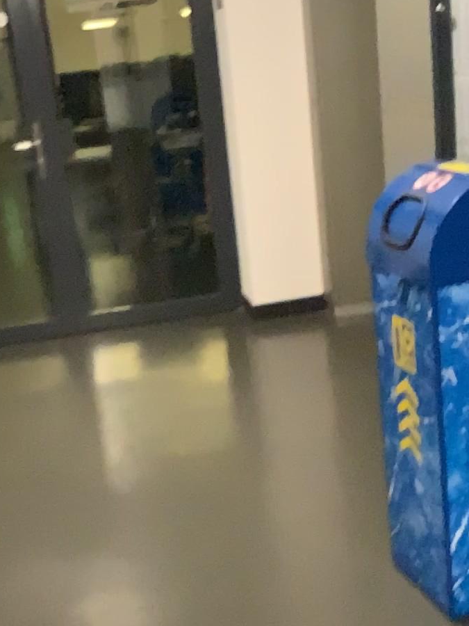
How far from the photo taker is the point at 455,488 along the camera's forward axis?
2.70 metres

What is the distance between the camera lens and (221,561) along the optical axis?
10.7ft

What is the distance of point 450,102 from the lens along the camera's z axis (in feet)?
12.0

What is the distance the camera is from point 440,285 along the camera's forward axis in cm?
258

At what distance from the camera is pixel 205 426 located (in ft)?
14.6

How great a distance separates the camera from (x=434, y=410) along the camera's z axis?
2.69 metres

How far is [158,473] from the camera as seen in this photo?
4.02 meters

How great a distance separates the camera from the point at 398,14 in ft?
13.0

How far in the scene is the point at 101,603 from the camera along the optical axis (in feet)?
10.0
